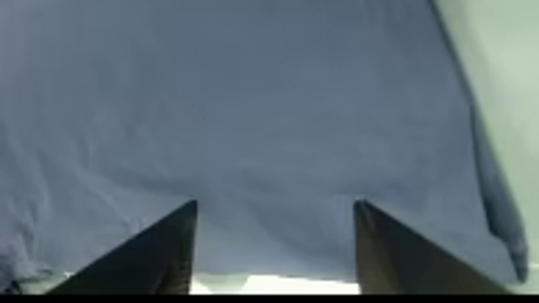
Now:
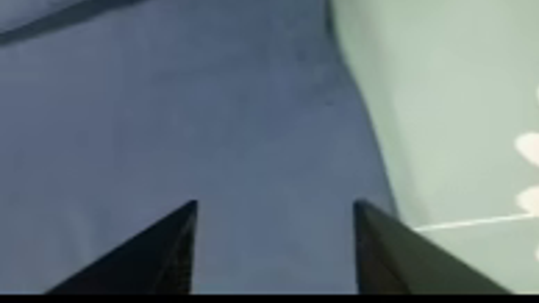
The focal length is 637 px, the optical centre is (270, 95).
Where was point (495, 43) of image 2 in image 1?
out of view
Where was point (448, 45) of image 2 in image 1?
out of view
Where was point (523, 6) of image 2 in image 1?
out of view
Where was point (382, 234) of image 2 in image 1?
on the gripper
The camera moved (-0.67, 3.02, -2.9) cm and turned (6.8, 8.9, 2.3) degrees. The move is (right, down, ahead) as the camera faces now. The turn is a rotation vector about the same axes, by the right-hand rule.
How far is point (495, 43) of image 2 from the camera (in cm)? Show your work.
In image 1: out of view, so can't triangulate
Depth ~ 22.7 cm
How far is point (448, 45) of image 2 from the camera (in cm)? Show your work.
In image 1: out of view, so can't triangulate
Depth ~ 23.5 cm
